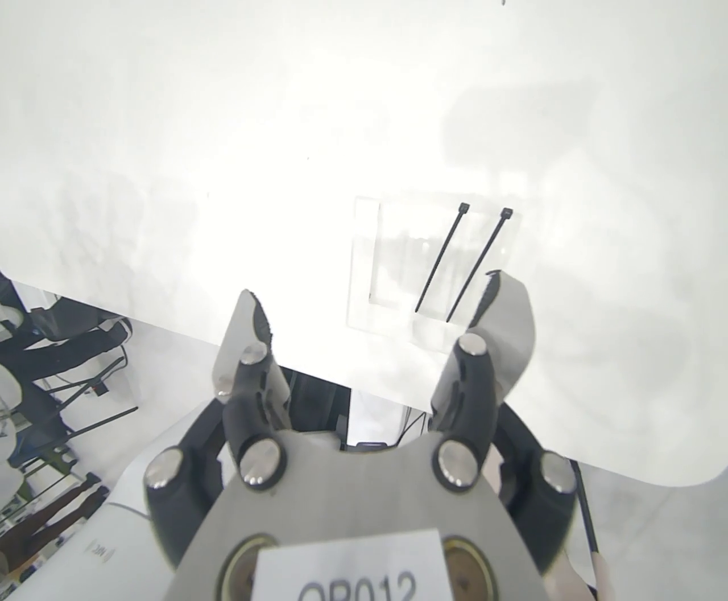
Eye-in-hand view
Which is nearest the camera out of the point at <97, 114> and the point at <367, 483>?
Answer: point at <367, 483>
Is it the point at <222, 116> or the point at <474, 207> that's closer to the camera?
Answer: point at <474, 207>
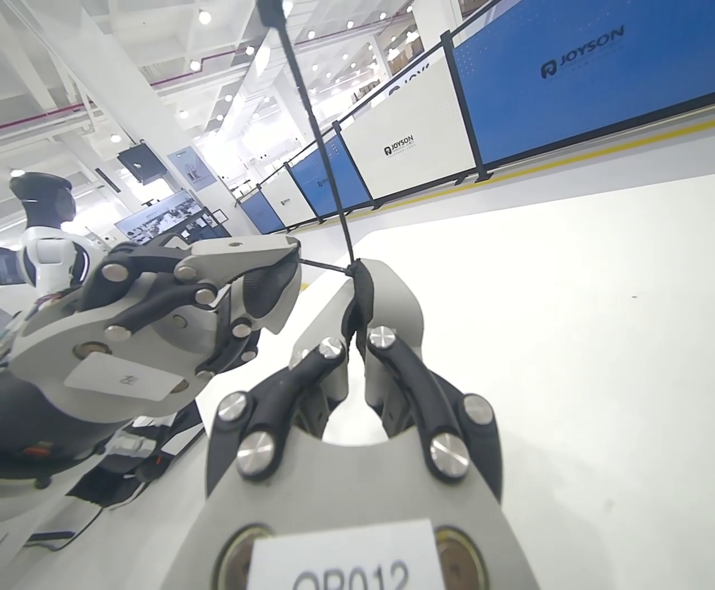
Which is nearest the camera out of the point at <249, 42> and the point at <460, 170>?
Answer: point at <460, 170>
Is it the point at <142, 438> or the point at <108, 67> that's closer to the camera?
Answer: point at <142, 438>
